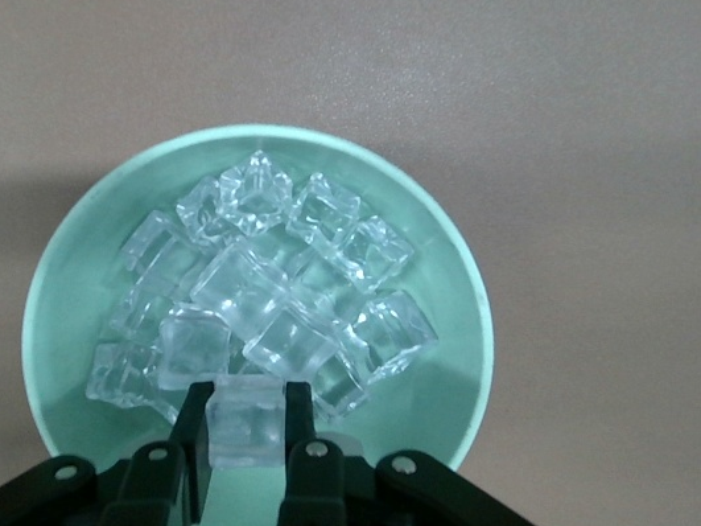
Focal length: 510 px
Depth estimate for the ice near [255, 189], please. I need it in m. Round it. Depth: 0.16 meters.
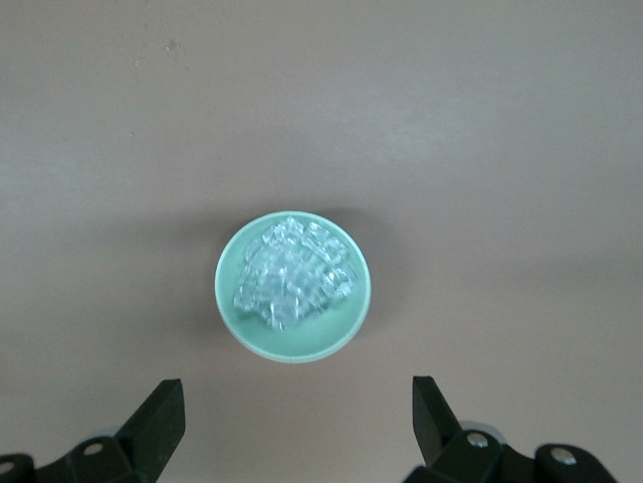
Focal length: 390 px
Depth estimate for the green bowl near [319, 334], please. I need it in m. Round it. Depth: 0.36 meters.
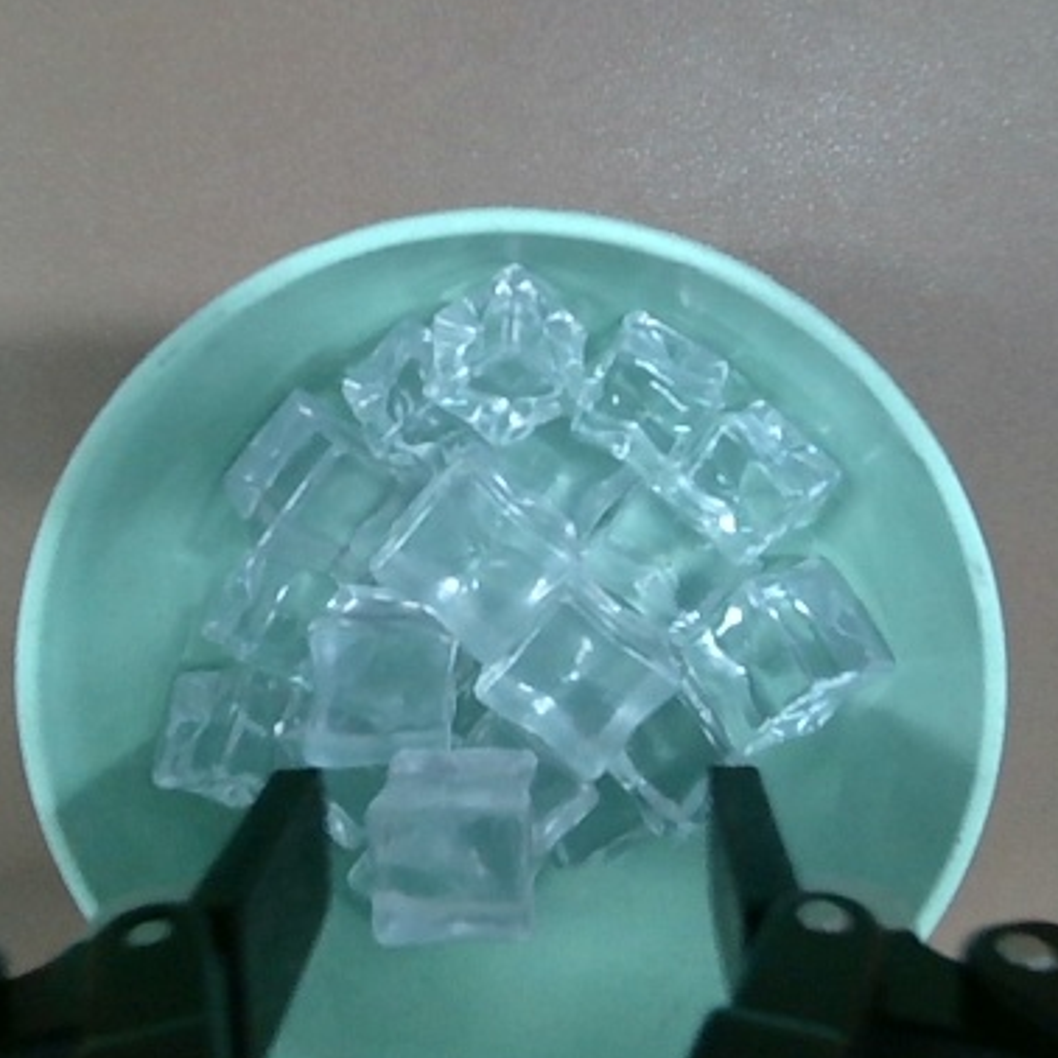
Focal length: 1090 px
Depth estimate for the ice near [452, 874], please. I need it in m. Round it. Depth: 0.17 meters.
